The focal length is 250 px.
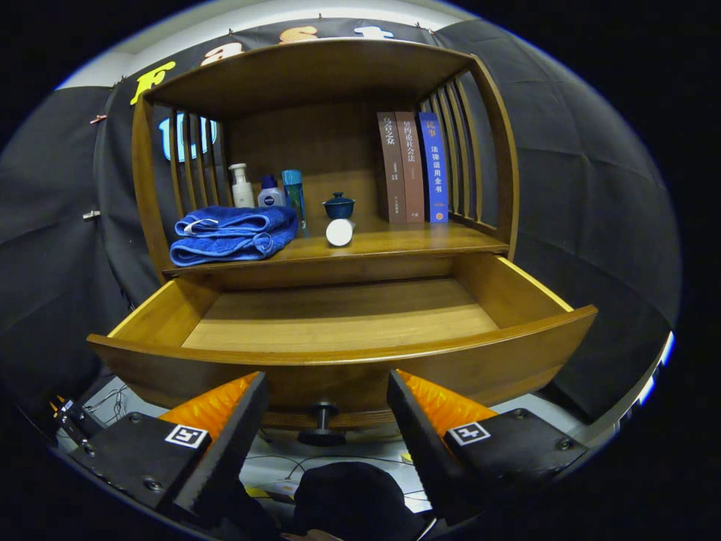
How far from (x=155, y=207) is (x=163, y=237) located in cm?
5.6

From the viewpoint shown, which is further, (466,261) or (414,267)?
(414,267)

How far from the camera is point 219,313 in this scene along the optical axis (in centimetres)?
37.5

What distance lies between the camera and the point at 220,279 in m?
0.44

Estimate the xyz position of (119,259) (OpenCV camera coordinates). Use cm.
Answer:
(-118.8, -8.4, 78.1)

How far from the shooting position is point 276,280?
1.493 ft

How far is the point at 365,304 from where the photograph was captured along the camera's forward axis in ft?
1.33

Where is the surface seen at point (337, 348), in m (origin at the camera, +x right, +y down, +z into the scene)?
(-0.028, 0.117, 0.307)

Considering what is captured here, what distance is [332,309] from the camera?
39.5 cm

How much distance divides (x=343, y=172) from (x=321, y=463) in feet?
3.36

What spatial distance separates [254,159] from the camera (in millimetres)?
541

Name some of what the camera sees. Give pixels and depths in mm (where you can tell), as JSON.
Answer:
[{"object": "countertop", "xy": [413, 239], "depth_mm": 355}, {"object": "small blue-capped bottle", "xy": [270, 193], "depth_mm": 483}, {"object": "wooden drawer", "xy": [338, 353]}, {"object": "folded blue towel", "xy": [234, 228], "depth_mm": 313}, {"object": "white pump bottle", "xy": [241, 186], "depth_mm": 452}, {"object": "dark lidded cup", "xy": [339, 204], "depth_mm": 495}]

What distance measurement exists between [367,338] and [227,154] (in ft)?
2.02

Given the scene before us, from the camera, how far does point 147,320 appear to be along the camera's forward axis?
8.76 inches

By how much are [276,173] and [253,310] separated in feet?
1.34

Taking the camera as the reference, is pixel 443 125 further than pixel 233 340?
Yes

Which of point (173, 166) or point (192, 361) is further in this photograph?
point (173, 166)

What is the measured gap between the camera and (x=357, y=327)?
34.8 centimetres
